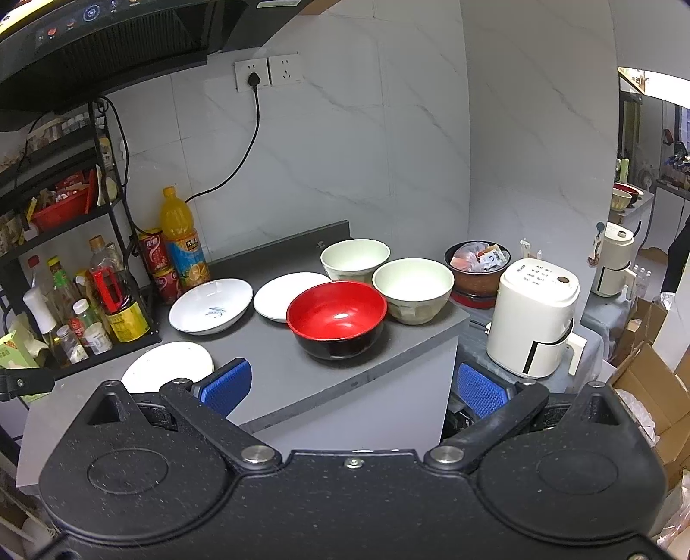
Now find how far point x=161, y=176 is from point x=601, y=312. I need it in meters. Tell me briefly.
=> The segment joining point x=601, y=312 and point x=161, y=176 has a length of 1.380 m.
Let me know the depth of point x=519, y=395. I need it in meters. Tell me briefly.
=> In this image, the depth of point x=519, y=395 is roughly 0.077 m.
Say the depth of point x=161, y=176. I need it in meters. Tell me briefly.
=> Relative to the camera, point x=161, y=176 sits at a depth of 0.627 m.
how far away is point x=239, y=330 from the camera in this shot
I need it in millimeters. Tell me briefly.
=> Point x=239, y=330 has a depth from the camera of 601 mm.
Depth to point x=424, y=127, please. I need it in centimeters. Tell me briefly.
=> The camera is separated from point x=424, y=127 by 92.9 cm.
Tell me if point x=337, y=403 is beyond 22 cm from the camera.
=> Yes.
